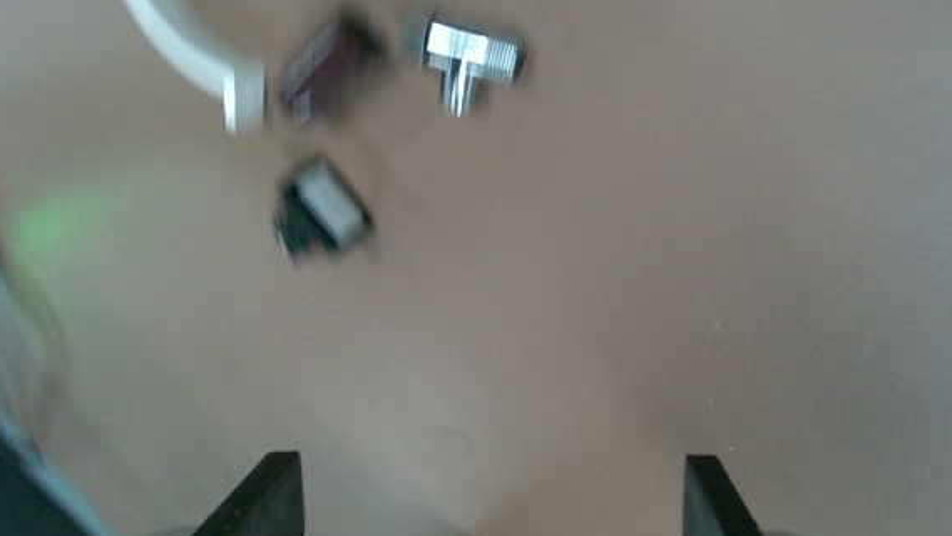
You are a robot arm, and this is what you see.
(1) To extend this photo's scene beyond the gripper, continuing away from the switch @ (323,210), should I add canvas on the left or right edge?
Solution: right
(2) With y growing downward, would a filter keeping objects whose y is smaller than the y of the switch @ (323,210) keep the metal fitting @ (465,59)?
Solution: yes
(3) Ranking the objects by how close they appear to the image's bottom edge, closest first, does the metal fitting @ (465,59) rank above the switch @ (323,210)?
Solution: no
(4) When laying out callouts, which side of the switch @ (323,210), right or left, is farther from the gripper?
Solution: left
